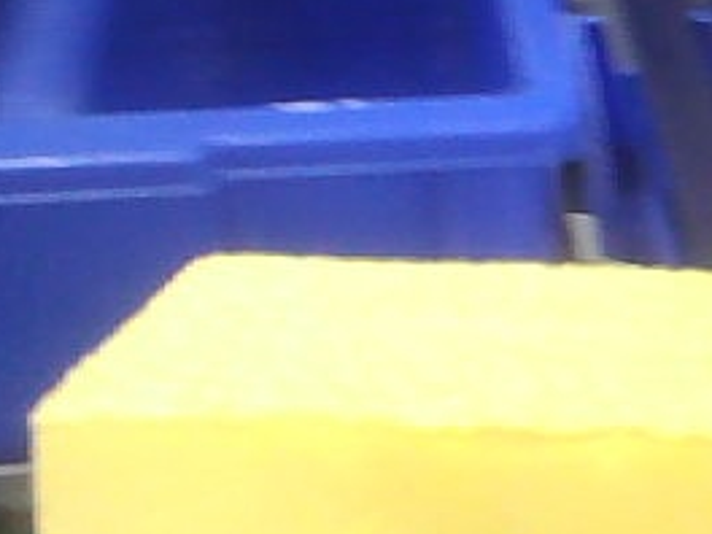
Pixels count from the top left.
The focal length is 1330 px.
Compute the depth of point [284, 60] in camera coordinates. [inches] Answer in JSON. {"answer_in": 28.5}
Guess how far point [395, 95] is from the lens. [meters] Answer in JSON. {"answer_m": 0.697}
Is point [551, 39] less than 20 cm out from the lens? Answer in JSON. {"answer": false}
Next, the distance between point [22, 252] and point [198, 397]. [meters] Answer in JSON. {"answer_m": 0.362}
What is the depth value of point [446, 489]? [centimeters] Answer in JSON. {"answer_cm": 8.1}
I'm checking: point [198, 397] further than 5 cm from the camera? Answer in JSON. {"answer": true}
